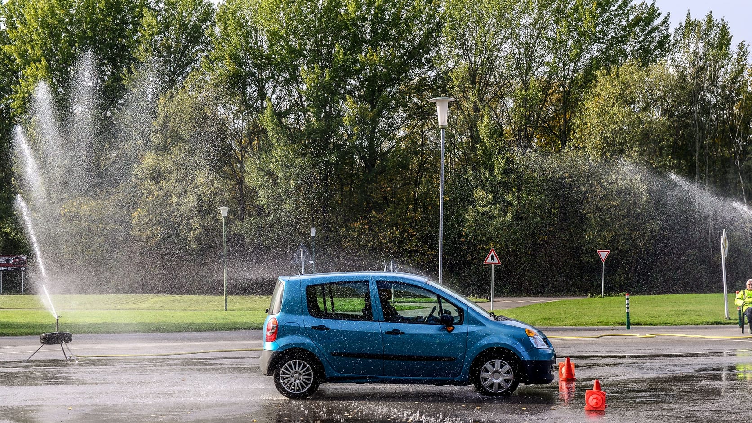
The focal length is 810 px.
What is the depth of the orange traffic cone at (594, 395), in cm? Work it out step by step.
Edges: (595, 379), (595, 410)
True size ≈ 40.5 cm
Size in the image = 410 − 379 = 31 px
Depth = focal length × true size ÷ size in the image = 810 × 40.5 ÷ 31 = 1058.2 cm
